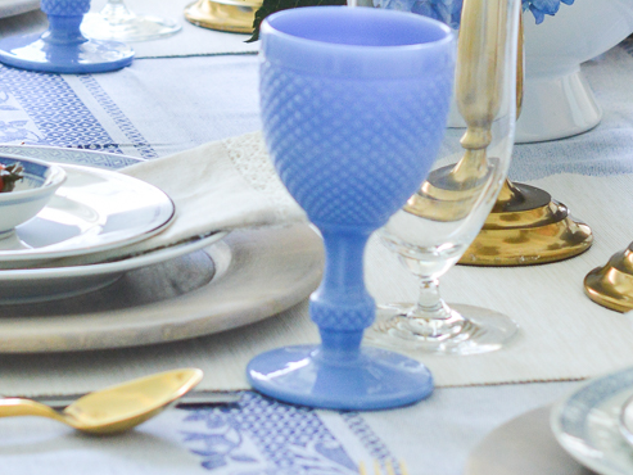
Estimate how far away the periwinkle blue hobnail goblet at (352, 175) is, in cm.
212.8
